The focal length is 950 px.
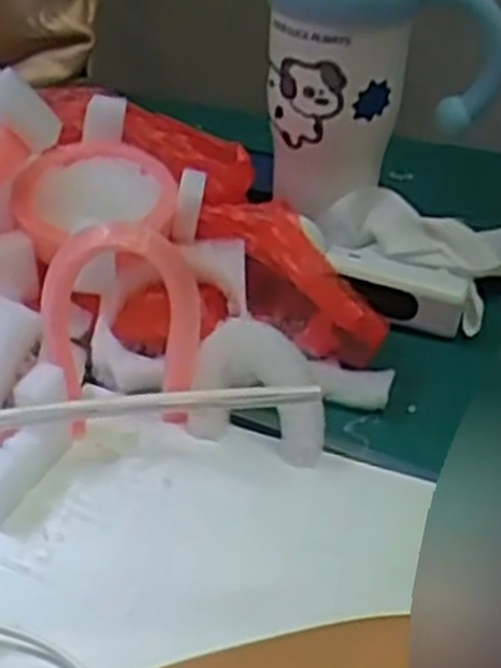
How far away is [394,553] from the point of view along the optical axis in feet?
1.552

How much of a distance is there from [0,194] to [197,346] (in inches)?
6.36

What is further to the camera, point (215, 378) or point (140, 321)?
point (140, 321)

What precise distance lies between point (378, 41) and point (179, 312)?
25.6 cm

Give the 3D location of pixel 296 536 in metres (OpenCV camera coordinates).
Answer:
(0.023, 0.102, 0.480)

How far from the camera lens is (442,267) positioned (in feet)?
2.153

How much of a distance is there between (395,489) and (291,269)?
151mm

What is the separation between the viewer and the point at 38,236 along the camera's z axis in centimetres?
56.0

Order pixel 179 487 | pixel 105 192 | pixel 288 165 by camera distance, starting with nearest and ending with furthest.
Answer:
pixel 179 487 < pixel 105 192 < pixel 288 165

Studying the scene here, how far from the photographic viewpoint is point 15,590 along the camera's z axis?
0.433 meters

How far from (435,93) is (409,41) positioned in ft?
0.250

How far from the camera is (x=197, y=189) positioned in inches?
23.04

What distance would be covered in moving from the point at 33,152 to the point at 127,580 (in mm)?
251

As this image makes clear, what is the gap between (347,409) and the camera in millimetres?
566

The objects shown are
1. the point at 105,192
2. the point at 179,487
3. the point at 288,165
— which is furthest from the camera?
the point at 288,165

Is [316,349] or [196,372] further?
[316,349]

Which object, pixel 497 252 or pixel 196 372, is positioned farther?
pixel 497 252

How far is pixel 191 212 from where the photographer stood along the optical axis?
585mm

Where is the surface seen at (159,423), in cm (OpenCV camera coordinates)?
(-5.1, 5.0, 53.5)

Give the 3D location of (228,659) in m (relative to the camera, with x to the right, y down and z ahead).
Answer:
(-0.007, 0.103, 0.300)

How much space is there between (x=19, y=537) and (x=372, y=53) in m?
0.380

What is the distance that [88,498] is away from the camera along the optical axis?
488 mm

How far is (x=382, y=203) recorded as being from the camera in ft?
2.191
